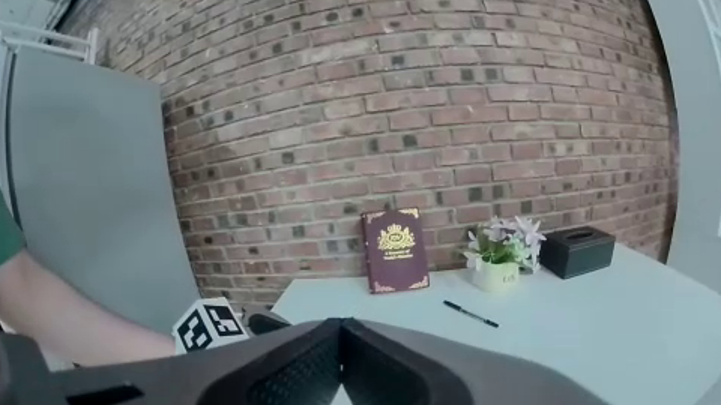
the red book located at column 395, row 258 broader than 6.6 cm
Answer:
yes
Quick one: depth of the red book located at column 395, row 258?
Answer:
0.585 m.
